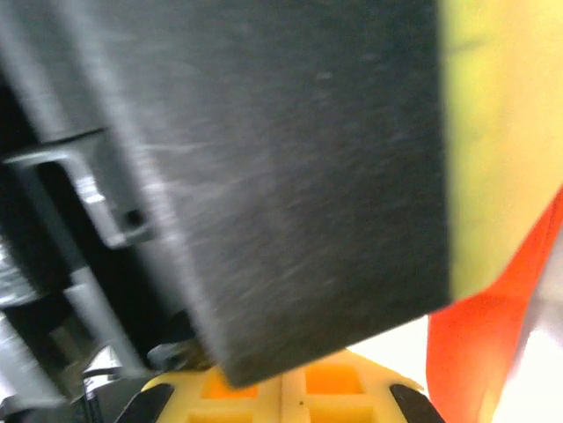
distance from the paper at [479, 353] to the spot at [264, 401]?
The distance of the paper at [479, 353] from the spot at [264, 401] is about 3.4 inches.
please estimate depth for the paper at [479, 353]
From the viewpoint of this photo, the paper at [479, 353] is 4.3 inches away.
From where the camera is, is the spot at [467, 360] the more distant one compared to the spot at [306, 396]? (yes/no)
Yes.
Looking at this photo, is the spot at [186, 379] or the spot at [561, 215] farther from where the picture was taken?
From the camera's viewpoint, the farther of the spot at [186, 379] and the spot at [561, 215] is the spot at [561, 215].
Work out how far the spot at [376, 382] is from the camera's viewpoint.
The camera is separated from the spot at [376, 382] by 2.5 inches.
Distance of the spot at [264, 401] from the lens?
From the look of it, the spot at [264, 401] is 2.3 inches from the camera.
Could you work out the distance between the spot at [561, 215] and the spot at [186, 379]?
A straight line from the spot at [561, 215] to the spot at [186, 379] would be 3.8 inches long.
